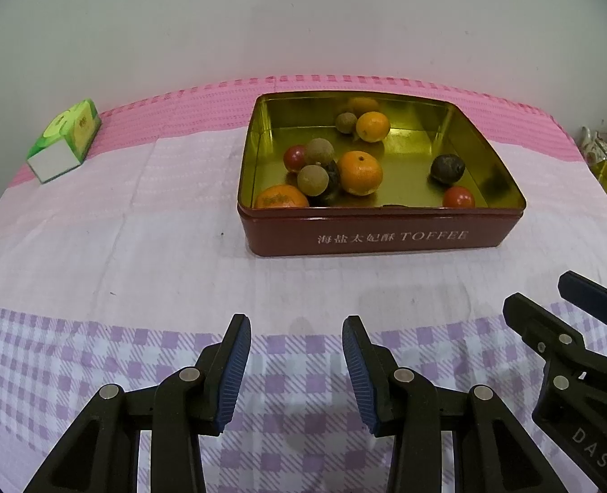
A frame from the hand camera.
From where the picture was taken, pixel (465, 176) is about 26.3 cm away.
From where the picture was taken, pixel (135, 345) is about 16.8 cm away.
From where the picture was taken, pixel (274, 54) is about 36.5 cm away.
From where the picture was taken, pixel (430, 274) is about 20.0 cm away.
